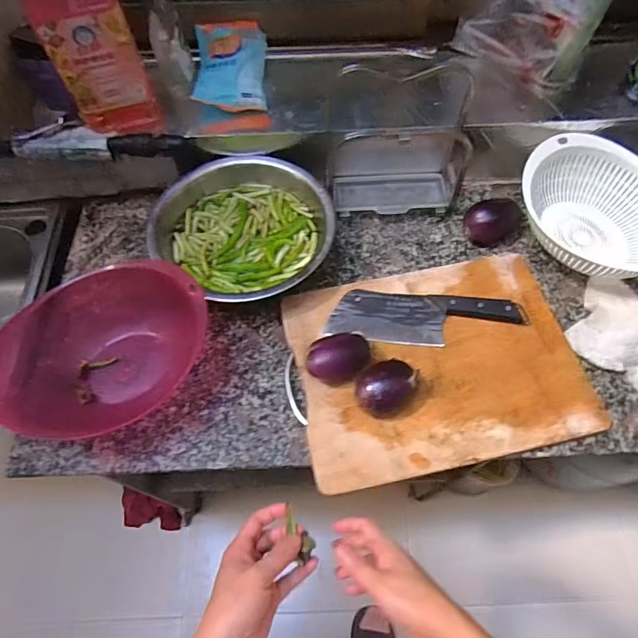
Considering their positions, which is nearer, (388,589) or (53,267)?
(388,589)

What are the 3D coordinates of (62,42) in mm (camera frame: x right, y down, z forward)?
(-330, -357, 577)

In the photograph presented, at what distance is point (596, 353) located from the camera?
0.636 metres

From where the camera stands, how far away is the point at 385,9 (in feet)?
2.390

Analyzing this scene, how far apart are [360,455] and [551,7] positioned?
65.0 centimetres

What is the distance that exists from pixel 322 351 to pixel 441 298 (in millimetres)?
206

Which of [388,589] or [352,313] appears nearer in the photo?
[388,589]

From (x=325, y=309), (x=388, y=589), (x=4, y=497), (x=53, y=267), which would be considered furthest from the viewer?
(x=4, y=497)

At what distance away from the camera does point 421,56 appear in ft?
2.601

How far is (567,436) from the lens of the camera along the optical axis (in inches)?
22.95

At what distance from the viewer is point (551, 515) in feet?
4.097

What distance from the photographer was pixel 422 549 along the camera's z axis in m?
1.229

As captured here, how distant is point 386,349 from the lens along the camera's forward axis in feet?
2.041

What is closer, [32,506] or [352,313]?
[352,313]

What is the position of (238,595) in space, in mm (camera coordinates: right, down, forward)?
(-63, 217, 352)

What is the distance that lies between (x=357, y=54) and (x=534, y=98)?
0.307 meters

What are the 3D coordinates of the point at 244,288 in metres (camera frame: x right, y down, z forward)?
(-0.111, -0.045, 0.663)

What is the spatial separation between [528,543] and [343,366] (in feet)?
3.286

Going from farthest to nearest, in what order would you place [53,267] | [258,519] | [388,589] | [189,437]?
[53,267] > [189,437] > [258,519] > [388,589]

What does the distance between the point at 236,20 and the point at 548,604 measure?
146.1cm

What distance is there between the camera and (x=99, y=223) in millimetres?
775

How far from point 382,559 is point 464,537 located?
0.984m

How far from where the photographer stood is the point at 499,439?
0.576 metres
